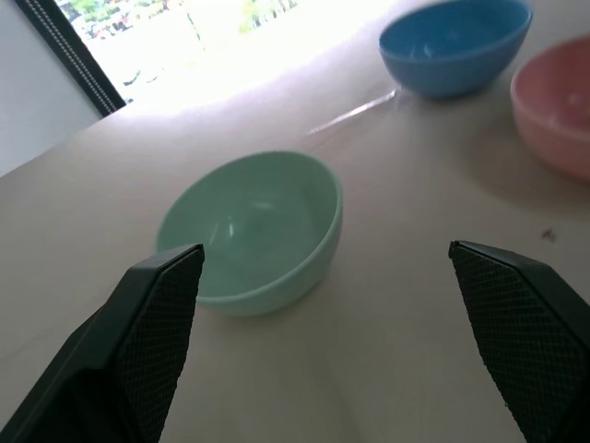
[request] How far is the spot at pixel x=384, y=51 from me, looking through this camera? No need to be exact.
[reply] 0.34 metres.
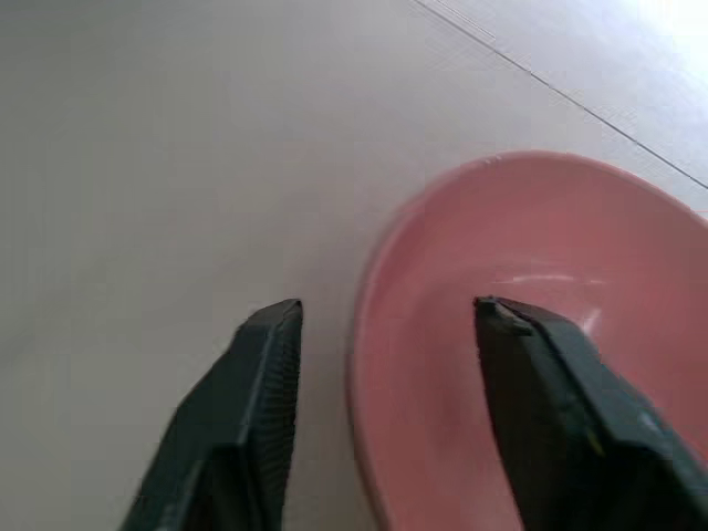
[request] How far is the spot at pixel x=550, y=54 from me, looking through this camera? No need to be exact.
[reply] 0.25 metres.
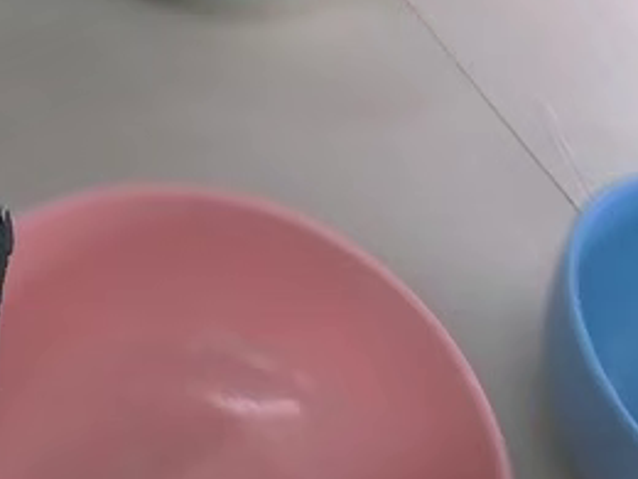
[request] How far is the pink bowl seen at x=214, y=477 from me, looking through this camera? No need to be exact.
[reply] 0.24 metres.
